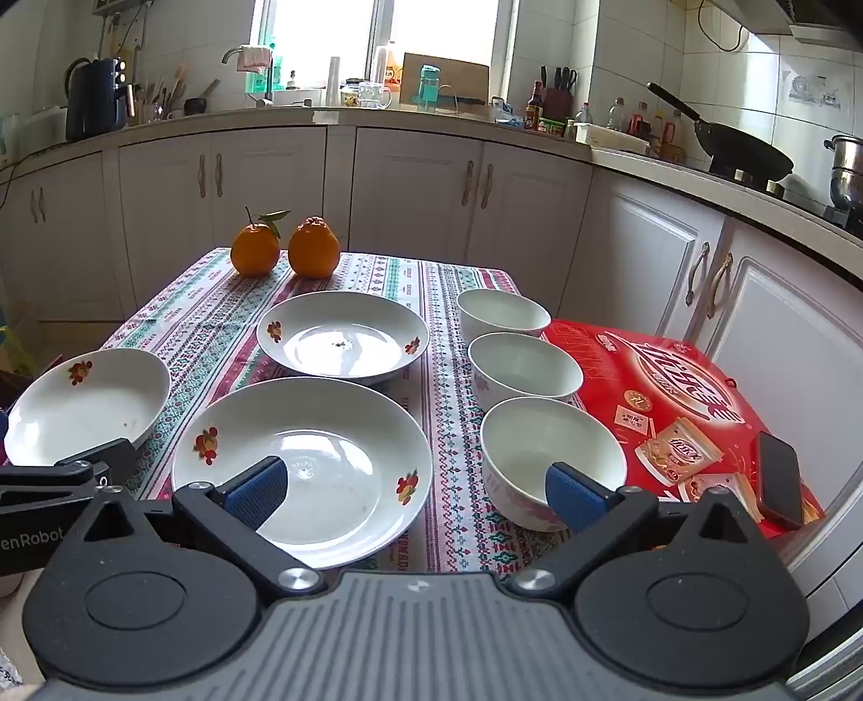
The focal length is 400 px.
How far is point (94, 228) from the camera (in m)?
1.045
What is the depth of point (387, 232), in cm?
120.8
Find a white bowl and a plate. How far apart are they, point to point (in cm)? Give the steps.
White bowl: at (526, 434), depth ≈ 30.6 cm
Plate: at (357, 337), depth ≈ 45.6 cm
Offset in the image plane ≈ 17.7 cm
Depth offset = 45.6 - 30.6 = 15.0 cm
Straight-line distance = √(offset in the image plane² + depth offset²) = √(17.7² + 15.0²) = 23.2 cm
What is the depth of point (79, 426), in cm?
27.3
